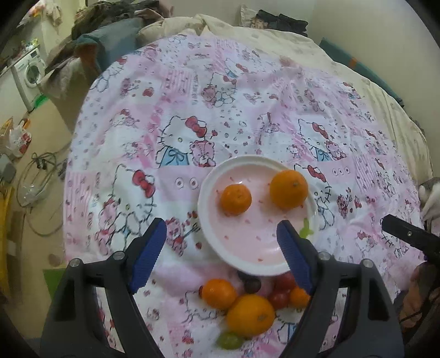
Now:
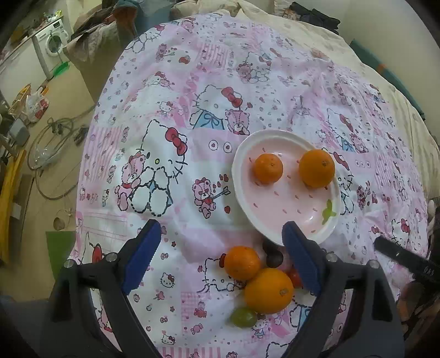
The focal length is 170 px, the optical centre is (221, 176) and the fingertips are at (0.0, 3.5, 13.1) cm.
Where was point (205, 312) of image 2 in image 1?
[192, 339]
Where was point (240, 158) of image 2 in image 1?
[206, 193]
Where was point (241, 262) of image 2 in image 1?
[218, 293]
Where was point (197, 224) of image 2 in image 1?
[172, 262]
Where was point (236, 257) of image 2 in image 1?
[212, 289]
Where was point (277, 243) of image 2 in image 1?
[250, 272]
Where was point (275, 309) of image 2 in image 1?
[259, 331]
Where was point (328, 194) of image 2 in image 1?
[304, 212]
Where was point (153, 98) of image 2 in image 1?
[118, 141]
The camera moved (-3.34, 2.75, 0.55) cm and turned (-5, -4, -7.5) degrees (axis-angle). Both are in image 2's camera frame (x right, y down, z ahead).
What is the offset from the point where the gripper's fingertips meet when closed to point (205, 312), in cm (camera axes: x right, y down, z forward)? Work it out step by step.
Same point in image 1: (192, 339)
Lens distortion: too large to triangulate
Estimated depth ≈ 15.5 cm
Right of the camera ≈ -1.8 cm
Down from the camera ≈ 16.2 cm
From the fingertips = (right, down, depth) - fingertips = (-1.8, 16.2, 15.5) - (0.0, 3.5, 13.1) = (-1.8, 12.7, 2.4) cm
Would closing now pinch that exact spot? no
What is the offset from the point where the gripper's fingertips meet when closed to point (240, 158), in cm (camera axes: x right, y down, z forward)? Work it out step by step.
Same point in image 1: (206, 193)
Lens distortion: small
With the camera's turn undone = (206, 193) rotated by (5, 4, 7.5) degrees = (217, 177)
Shift in x = 217 - 240 = -23 px
Pixels from centre = 217 - 221 = -4 px
Depth = (focal length · move right - pixels from centre · move ahead) / shift = (170 · (-3.34) - (-4) · 0.55) / (-23) = (-567.8 - (-2.2)) / (-23) = -565.6 / (-23) = 24.6 cm
Right of the camera ≈ 2.9 cm
Down from the camera ≈ -2.7 cm
From the fingertips = (right, down, depth) - fingertips = (2.9, -2.7, 24.6) - (0.0, 3.5, 13.1) = (2.9, -6.2, 11.5) cm
Would closing now pinch that exact spot? no
